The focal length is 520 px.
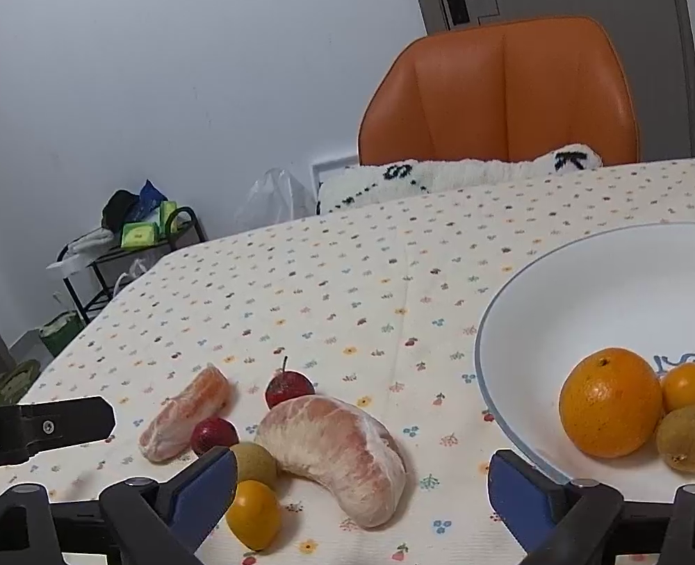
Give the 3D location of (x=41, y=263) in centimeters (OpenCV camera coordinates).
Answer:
(-150.7, -12.8, 224.8)

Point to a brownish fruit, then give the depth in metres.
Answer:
(692,436), 0.148 metres

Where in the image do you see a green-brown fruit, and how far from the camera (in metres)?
[254,464], 0.214 metres

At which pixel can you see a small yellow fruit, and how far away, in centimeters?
(254,513), 18.8 centimeters

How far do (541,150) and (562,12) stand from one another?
992 millimetres

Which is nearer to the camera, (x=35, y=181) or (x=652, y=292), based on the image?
(x=652, y=292)

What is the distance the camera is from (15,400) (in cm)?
200.8

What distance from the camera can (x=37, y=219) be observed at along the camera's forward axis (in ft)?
6.991

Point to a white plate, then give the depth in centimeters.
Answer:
(694, 261), 24.2 centimeters

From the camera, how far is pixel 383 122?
85.4cm

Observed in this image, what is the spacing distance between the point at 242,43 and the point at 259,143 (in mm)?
372

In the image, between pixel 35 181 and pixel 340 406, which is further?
pixel 35 181

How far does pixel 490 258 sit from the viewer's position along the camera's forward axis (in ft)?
1.200

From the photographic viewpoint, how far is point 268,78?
168.9cm

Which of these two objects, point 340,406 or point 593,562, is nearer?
point 593,562

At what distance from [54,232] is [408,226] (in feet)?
7.249

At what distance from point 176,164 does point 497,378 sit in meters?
1.907

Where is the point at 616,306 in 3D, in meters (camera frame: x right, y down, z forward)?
(0.142, 0.010, 0.250)

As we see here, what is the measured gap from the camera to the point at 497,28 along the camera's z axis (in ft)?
2.594

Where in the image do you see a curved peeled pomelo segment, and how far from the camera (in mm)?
(340, 454), 211 mm

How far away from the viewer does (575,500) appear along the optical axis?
8.7 centimetres

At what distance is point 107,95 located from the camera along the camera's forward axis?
1.799m
